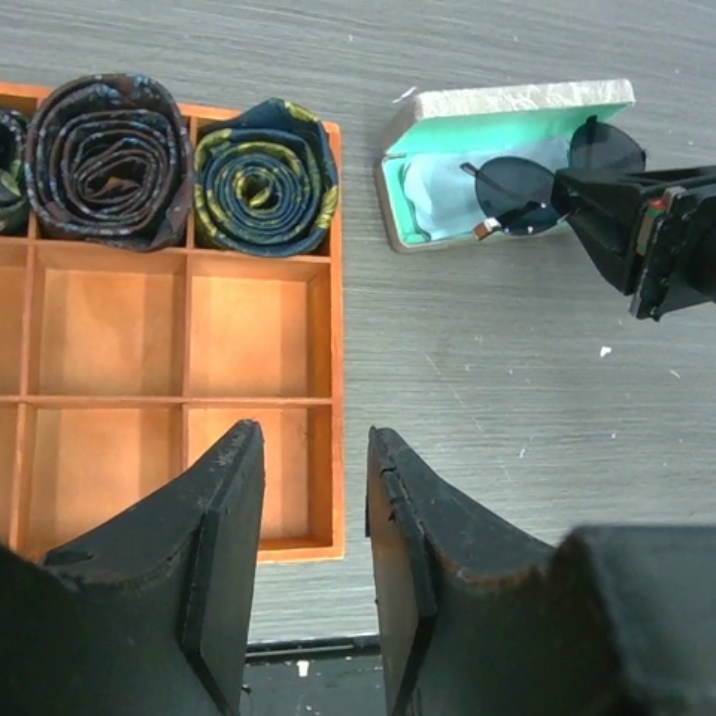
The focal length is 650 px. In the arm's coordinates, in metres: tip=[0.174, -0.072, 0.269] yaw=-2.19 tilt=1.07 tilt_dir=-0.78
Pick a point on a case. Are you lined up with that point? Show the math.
Case: at (452, 120)
Going straight down, the gripper lands at: (205, 462)
Error right in the image ≈ 0.134 m
Error up in the image ≈ 0.202 m
Image right, in the arm's axes = (cos(yaw), sin(yaw)) = (cos(-2.19), sin(-2.19)) = (-0.580, -0.814)
Image up, in the arm's axes = (-sin(yaw), cos(yaw)) = (0.814, -0.580)
Move = error right × image right + error up × image up = 0.134 × (-0.580, -0.814) + 0.202 × (0.814, -0.580) = (0.087, -0.226) m
Target = tip + move = (0.174, -0.072) + (0.087, -0.226) = (0.261, -0.298) m
Distance to move = √(0.087² + (-0.226)²) = 0.242 m
Lined up (within 0.02 m)? 0.242 ≥ 0.02, so no
